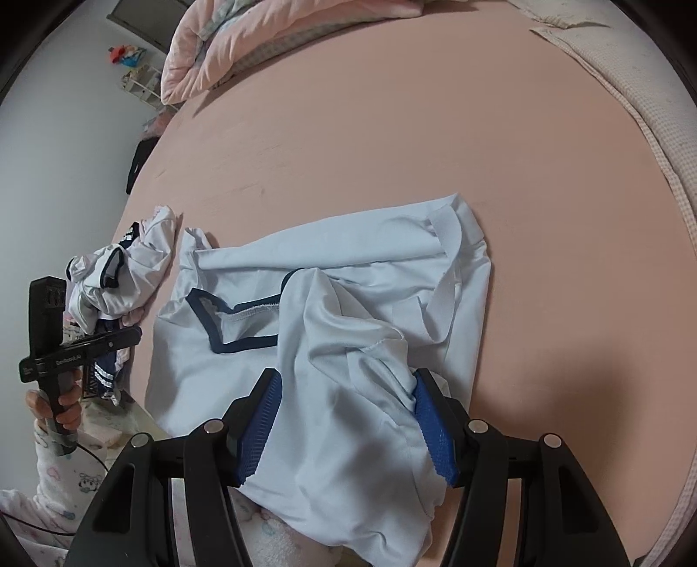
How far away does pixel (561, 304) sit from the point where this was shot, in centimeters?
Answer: Around 14 centimeters
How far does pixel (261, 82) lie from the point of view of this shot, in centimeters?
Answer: Around 46 centimeters
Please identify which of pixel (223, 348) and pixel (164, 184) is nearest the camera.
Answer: Pixel (223, 348)
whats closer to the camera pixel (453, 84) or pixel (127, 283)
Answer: Pixel (453, 84)
